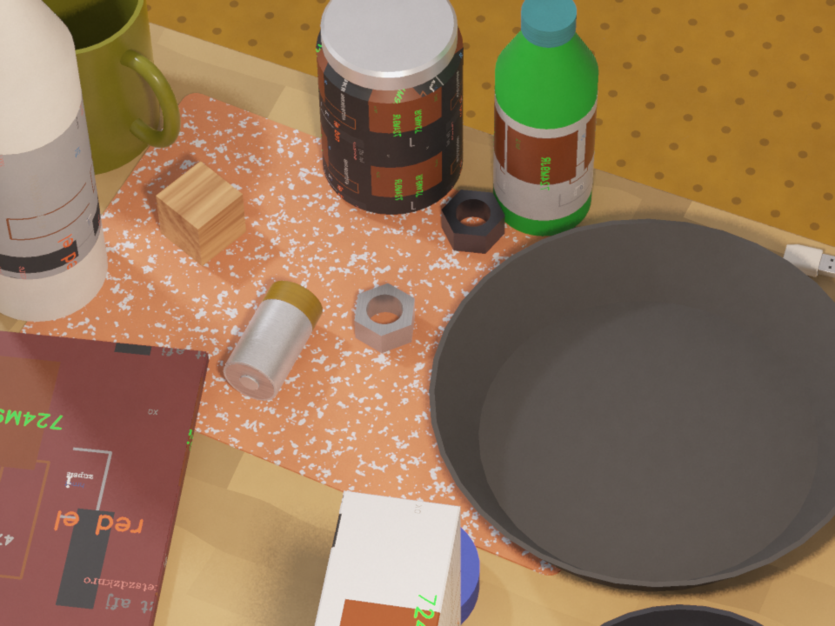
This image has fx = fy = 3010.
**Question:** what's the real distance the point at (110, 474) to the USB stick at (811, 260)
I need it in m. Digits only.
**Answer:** 0.42

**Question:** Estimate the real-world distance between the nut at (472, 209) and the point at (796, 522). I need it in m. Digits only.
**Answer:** 0.28

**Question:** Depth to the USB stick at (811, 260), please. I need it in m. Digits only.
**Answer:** 1.72

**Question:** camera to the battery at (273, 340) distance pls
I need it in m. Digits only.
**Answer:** 1.66

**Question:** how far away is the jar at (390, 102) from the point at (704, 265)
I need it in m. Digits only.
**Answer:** 0.20

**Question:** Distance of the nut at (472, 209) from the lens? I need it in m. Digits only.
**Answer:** 1.74

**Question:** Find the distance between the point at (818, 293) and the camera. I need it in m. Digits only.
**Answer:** 1.66

